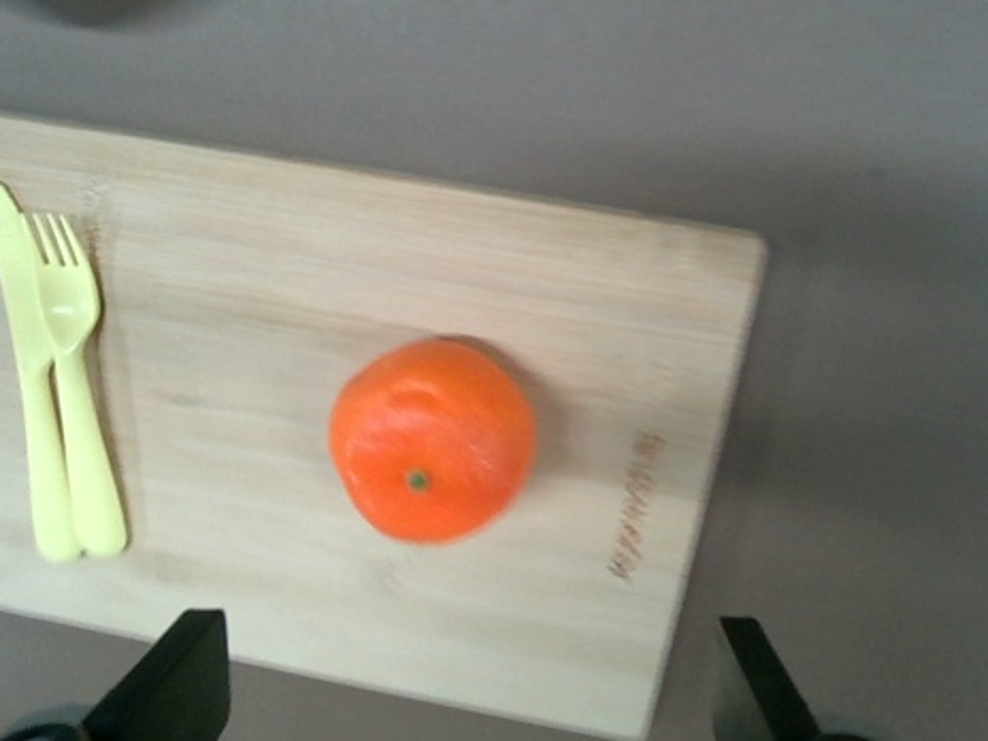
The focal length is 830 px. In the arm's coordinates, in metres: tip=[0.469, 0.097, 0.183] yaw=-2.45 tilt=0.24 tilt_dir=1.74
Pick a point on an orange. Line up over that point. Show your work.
Orange: pixel (429, 426)
Spot straight below the gripper: (549, 379)
Error right in the image ≈ -0.036 m
Error up in the image ≈ 0.000 m
Image right, in the arm's axes = (cos(yaw), sin(yaw)) = (cos(-2.45), sin(-2.45)) = (-0.770, -0.638)
Image up, in the arm's axes = (-sin(yaw), cos(yaw)) = (0.638, -0.770)
Move = error right * image right + error up * image up = -0.036 * (-0.770, -0.638) + 0.000 * (0.638, -0.770) = (0.028, 0.023) m
Target = tip + move = (0.469, 0.097) + (0.028, 0.023) = (0.497, 0.120) m
Length of the move = sqrt(0.028^2 + 0.023^2) = 0.036 m
Already lined up (within 0.02 m)? 0.036 >= 0.02, so no
